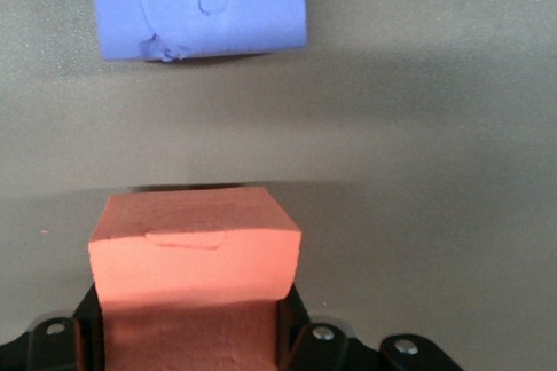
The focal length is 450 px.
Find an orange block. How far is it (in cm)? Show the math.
Pixel: (194, 266)
Edges: (100, 298), (282, 298)
Apparent size = 282 - 100 = 182 px
Actual size ≈ 5.6 cm
Depth = focal length * actual size / apparent size = 450 * 5.6 / 182 = 13.8 cm
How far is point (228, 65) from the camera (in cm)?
18.8
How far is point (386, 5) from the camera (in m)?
0.184
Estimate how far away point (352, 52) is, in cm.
18.7
